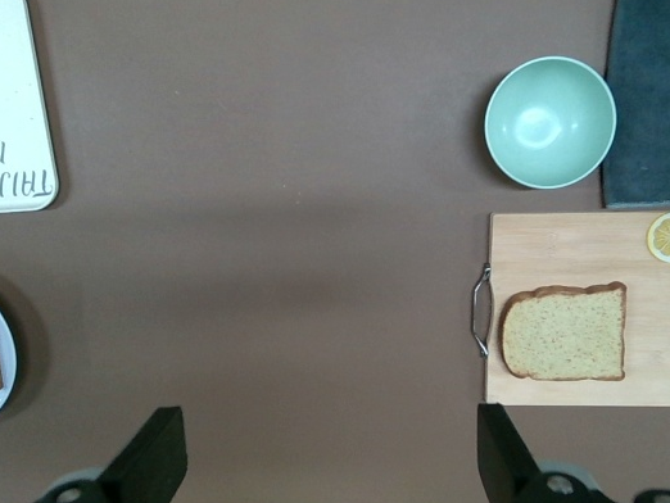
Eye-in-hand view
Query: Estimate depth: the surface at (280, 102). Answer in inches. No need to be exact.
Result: 22 in
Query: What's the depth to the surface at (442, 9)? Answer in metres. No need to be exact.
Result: 0.52 m
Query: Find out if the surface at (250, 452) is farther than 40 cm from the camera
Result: yes
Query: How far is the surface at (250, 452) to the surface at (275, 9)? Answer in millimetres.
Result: 544 mm
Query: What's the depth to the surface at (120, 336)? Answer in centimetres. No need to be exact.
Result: 65 cm
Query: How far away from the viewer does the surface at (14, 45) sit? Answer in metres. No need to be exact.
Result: 0.58 m
